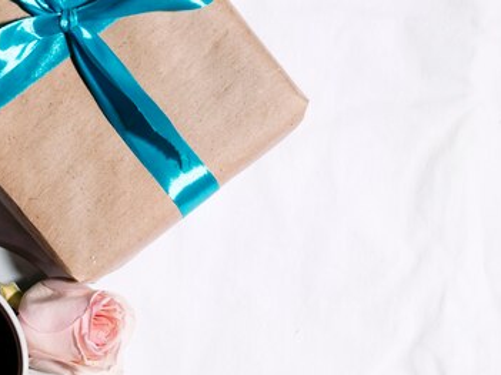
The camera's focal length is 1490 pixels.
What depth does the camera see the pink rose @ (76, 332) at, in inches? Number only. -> 28.6
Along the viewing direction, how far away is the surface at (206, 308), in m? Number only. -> 0.817
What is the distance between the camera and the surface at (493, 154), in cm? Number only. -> 83.2
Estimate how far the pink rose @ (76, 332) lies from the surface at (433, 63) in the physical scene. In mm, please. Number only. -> 258
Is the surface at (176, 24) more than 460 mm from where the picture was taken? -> Yes
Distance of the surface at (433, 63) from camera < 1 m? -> Yes
